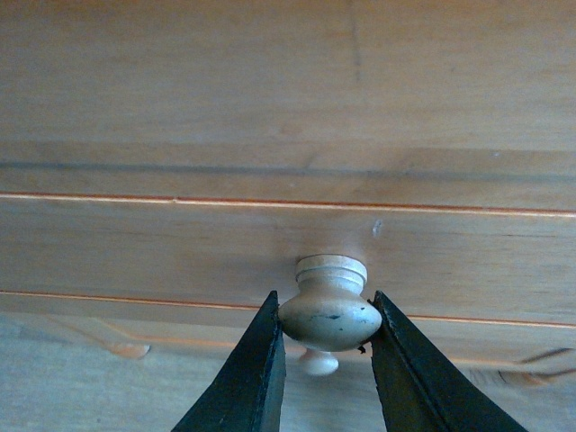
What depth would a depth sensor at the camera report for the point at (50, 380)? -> It's roughly 390 mm from the lens.
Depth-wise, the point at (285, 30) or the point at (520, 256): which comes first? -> That's the point at (285, 30).
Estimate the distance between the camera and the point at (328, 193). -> I'd say 63 mm.
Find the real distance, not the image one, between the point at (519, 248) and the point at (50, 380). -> Roughly 475 mm.
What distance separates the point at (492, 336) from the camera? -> Maybe 139 mm.
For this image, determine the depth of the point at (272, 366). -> It's 71 mm away.
